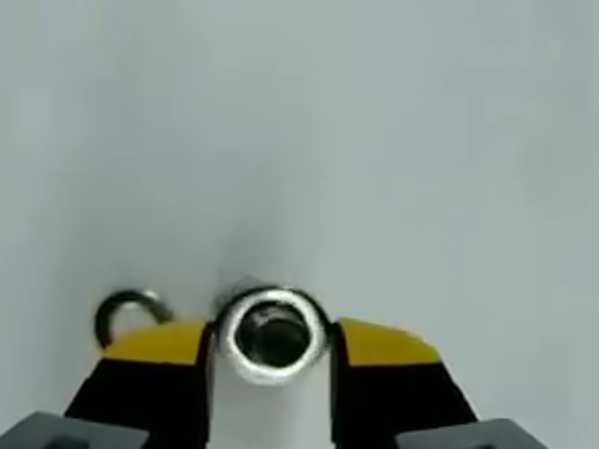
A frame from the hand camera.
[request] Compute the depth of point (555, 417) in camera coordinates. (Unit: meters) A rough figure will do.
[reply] 0.23 m
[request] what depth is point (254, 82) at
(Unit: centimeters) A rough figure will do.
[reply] 19 cm
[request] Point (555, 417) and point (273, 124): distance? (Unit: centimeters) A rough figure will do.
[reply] 26 cm
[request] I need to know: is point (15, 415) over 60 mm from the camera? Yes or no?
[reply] Yes
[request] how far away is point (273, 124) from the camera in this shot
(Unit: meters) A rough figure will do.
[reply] 0.19 m
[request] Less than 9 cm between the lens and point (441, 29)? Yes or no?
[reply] No
